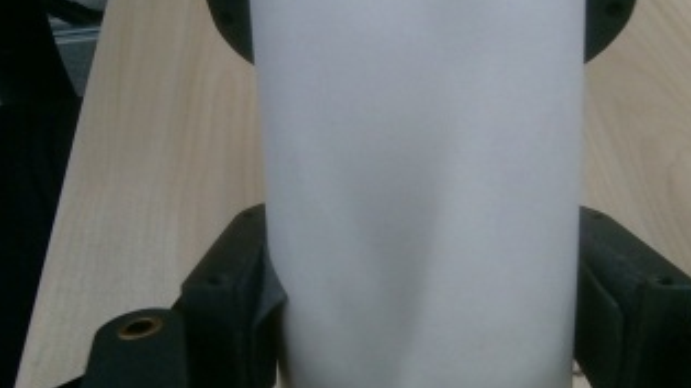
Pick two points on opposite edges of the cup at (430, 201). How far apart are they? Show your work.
True size ≈ 4.1 cm
Endpoints: (266, 201), (580, 201)
Apparent size = 580 - 266 = 314 px
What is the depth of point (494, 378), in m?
0.056
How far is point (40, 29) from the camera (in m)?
0.409
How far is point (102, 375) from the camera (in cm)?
5.1
